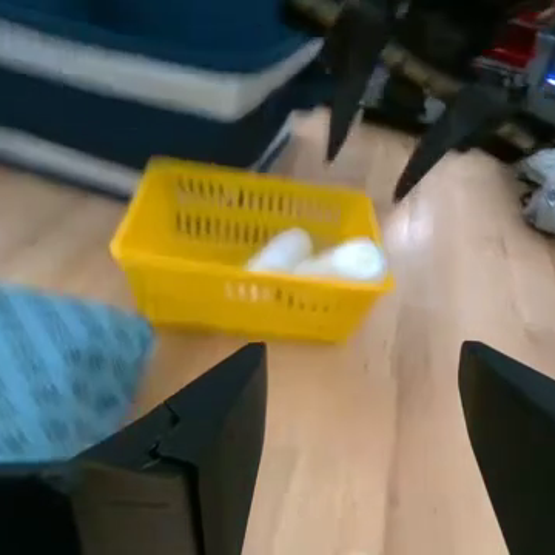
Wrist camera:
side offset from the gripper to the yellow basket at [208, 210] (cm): 8.6 left
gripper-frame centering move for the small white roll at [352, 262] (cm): 1.1 right, 3.2 down
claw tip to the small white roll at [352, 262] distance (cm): 17.9
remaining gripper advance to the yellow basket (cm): 25.6
